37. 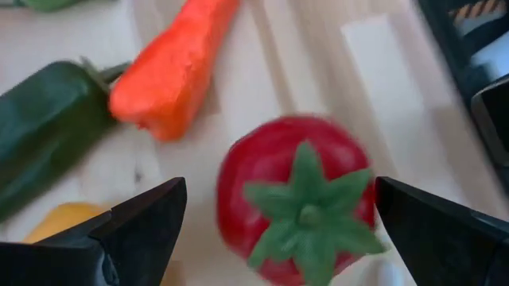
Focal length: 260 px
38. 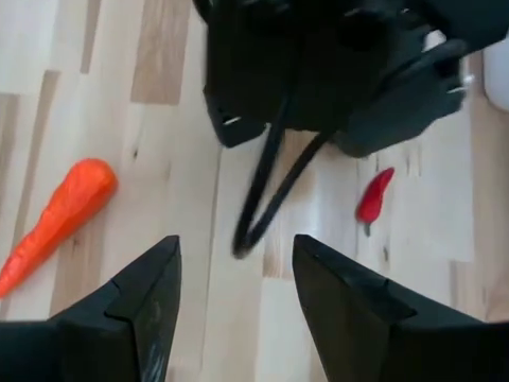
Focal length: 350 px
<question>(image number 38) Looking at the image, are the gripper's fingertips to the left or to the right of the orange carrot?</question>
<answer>Right</answer>
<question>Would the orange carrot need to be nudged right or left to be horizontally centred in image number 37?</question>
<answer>Right</answer>
